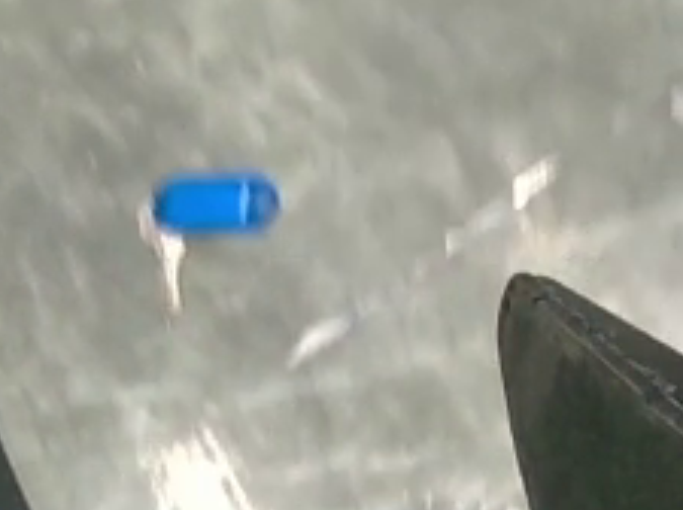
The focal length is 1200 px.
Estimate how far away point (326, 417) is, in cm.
38.2
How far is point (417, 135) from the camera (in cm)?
41.8
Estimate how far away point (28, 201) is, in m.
0.480
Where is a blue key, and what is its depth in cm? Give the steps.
Pixel: (210, 204)
Endpoints: (153, 204), (280, 204)
Apparent size = 280 - 153 = 127 px
Physical size: about 4.9 cm
Distance from the camera = focal length * physical size / apparent size = 1200 * 4.9 / 127 = 46.3 cm
